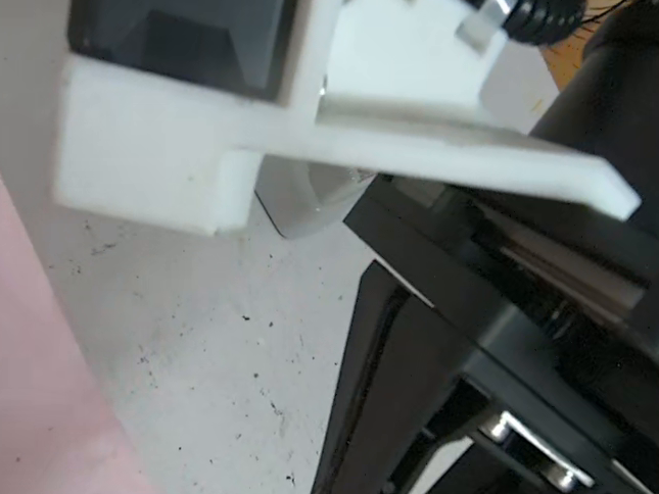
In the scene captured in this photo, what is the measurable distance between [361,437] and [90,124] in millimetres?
78

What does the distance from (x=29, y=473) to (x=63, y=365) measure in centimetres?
2.2

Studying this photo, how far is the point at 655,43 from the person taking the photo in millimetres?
130

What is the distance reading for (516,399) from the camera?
0.12 m

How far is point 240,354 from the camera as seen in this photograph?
0.897 ft

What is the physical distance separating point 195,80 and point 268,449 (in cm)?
19.4

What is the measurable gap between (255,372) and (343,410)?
13.3cm

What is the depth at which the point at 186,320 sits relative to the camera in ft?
0.86

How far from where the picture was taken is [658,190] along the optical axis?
0.400 ft

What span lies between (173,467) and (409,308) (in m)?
0.14

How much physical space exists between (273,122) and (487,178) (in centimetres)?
3.4

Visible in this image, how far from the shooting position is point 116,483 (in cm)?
14.3

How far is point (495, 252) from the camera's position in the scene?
0.13 metres

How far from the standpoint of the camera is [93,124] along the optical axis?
3.81 inches

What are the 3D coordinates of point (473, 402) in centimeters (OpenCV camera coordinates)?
(2.6, 2.7, 12.4)

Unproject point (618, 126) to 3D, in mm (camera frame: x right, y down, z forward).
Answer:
(52, -20, 128)

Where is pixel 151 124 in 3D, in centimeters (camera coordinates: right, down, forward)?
(-2.5, -1.6, 9.8)

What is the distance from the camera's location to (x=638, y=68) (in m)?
0.13

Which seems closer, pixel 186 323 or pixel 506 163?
pixel 506 163
